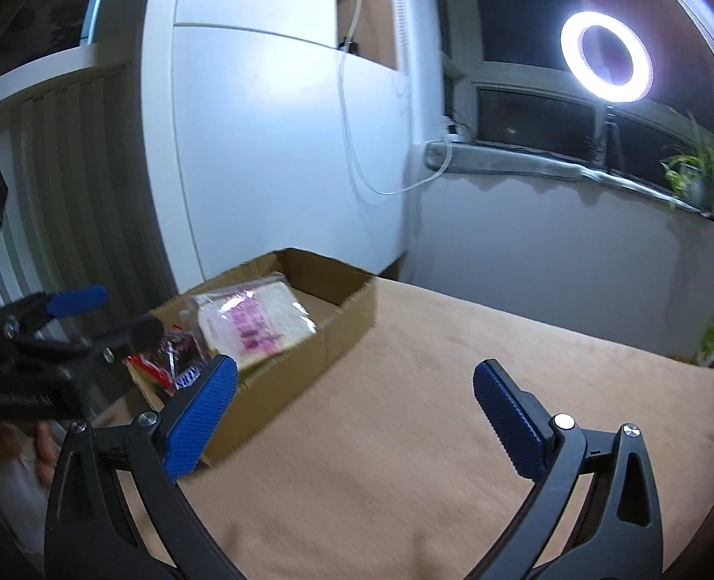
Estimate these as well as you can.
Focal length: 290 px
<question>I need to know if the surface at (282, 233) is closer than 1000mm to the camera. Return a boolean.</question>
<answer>True</answer>
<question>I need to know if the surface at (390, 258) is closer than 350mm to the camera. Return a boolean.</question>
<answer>False</answer>
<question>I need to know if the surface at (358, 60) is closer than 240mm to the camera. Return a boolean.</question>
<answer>False</answer>
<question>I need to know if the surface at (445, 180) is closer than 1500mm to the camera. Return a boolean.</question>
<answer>True</answer>
